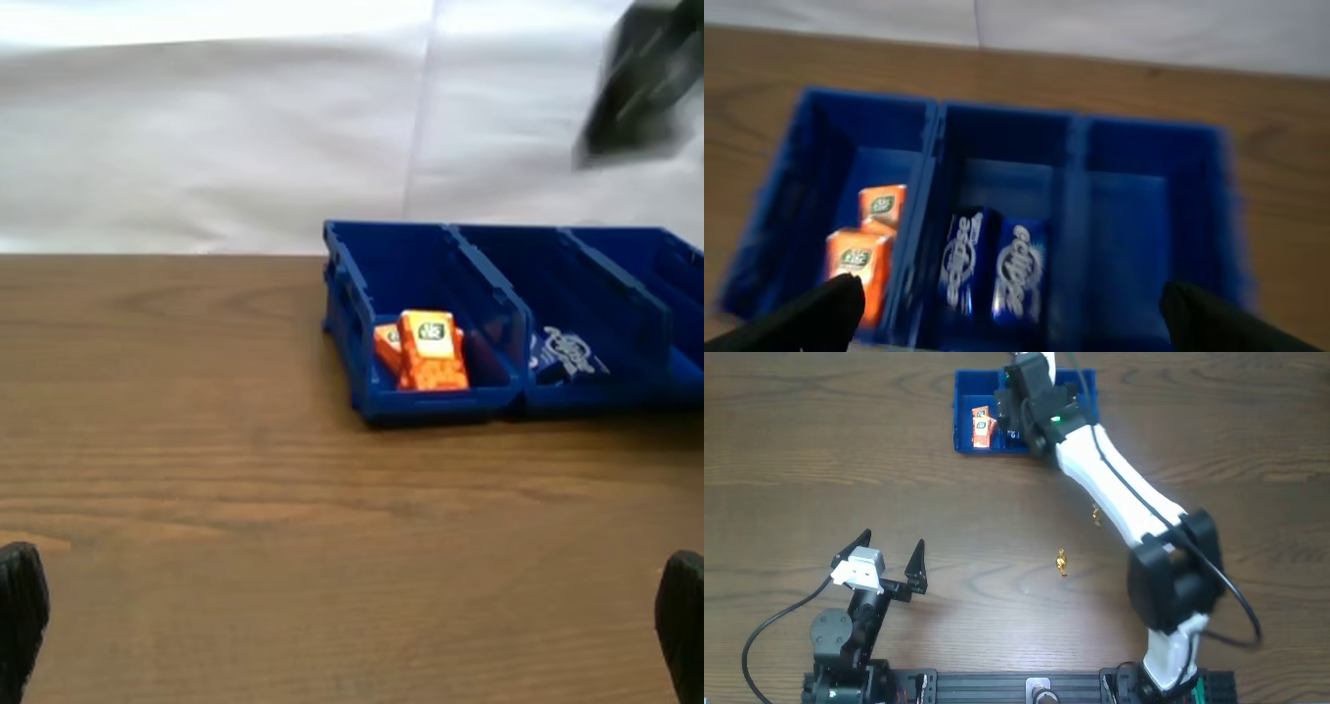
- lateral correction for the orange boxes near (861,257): Left
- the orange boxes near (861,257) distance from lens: 8.5 inches
